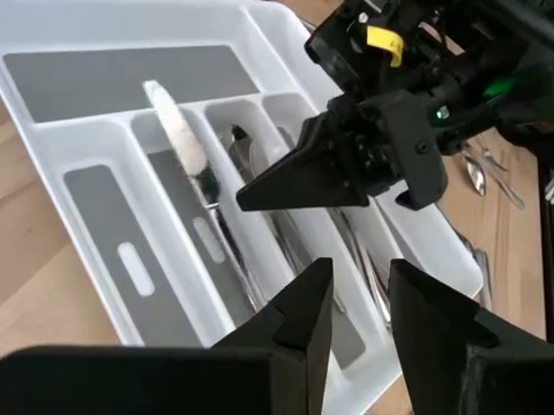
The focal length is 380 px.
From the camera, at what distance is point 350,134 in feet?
0.69

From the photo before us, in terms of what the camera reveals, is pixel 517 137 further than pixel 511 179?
Yes

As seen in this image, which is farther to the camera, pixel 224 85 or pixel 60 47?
pixel 224 85

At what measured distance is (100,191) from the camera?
0.29 metres

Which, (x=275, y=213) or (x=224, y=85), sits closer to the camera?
(x=275, y=213)

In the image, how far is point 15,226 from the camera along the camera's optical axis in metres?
0.26

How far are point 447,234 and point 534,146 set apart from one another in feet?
1.40

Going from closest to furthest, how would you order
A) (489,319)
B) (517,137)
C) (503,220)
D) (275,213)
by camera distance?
(489,319), (275,213), (503,220), (517,137)

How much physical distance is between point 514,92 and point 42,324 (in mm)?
305

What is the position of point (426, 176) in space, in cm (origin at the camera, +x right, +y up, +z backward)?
(6.9, 1.4, -16.6)

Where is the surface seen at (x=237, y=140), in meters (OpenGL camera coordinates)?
(-0.034, 0.059, -0.336)

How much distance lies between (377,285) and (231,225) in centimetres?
14.5

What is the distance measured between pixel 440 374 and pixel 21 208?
0.29 meters

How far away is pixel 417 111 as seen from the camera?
0.16 metres

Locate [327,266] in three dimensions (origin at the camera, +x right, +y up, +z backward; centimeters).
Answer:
(1.3, -1.5, -9.6)

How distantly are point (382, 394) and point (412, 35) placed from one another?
0.28 m

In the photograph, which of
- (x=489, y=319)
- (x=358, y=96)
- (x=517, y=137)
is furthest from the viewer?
(x=517, y=137)

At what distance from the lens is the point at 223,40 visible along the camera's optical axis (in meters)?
0.42

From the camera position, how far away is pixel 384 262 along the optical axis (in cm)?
35.4

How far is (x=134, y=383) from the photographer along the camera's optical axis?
0.04 metres

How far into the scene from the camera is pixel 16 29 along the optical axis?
1.028 ft

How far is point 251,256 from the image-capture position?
30.9 centimetres

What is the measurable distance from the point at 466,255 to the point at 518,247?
0.585 ft
